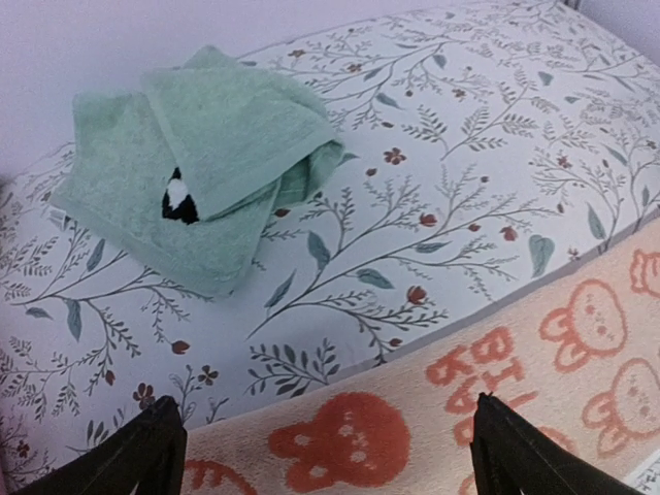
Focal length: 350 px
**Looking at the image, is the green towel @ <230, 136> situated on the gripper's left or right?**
left

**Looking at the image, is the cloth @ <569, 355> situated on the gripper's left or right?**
right

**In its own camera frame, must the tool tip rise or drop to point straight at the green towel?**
up

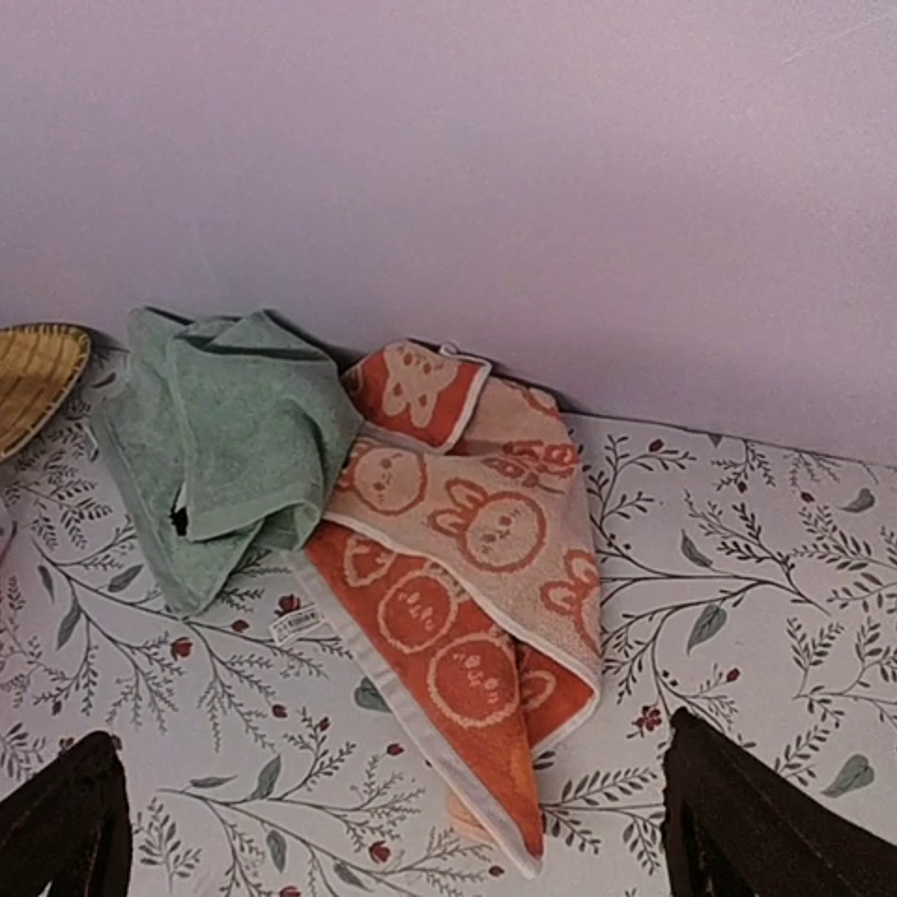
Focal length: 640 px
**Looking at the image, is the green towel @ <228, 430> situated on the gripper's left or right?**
left

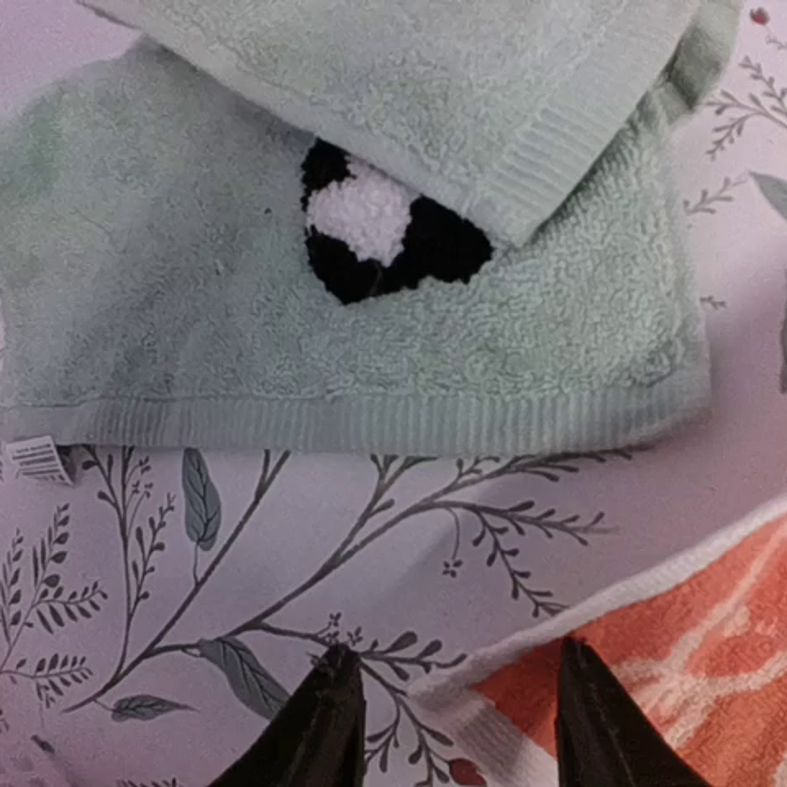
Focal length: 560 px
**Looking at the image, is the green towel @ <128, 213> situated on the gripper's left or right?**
left

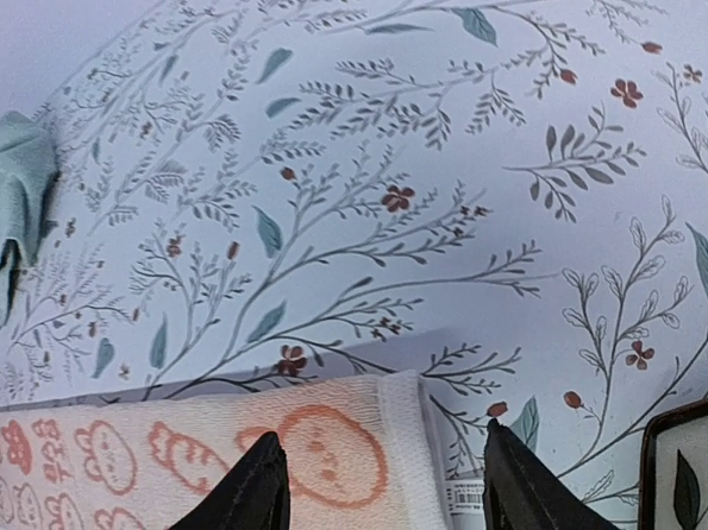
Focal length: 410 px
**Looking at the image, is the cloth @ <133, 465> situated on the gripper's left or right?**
left

